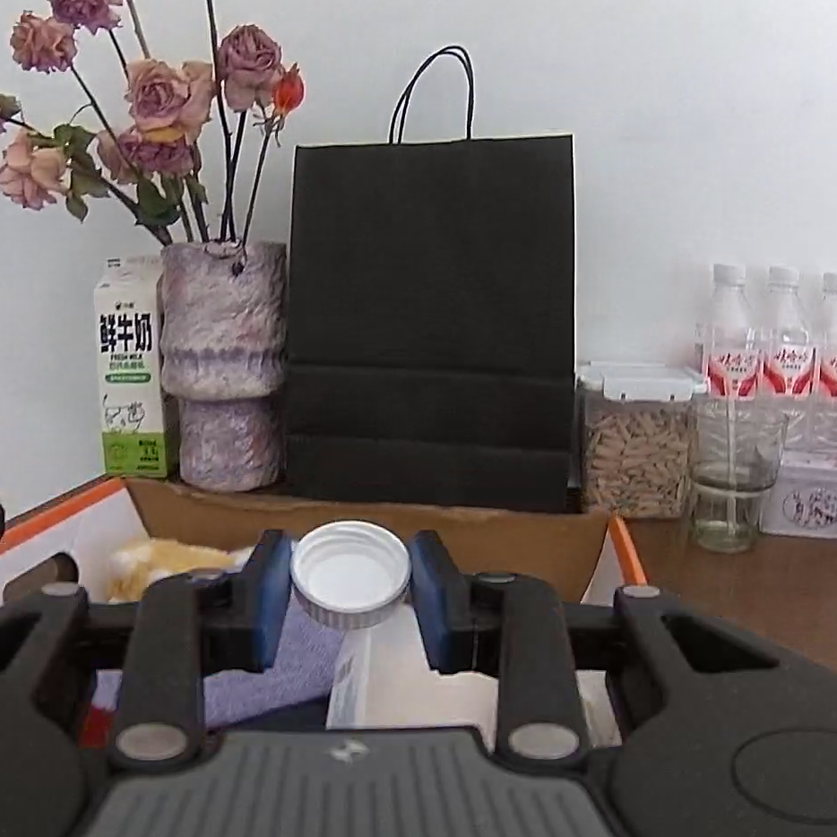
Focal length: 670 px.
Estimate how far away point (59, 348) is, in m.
0.81
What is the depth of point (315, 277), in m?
0.59
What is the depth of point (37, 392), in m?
0.83
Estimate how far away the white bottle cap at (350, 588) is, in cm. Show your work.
Physical size ≈ 2.2 cm
Endpoints: (350, 521), (350, 629)
Size in the image = 629 − 521 = 108 px
Depth = focal length × physical size ÷ size in the image = 670 × 2.2 ÷ 108 = 13.6 cm
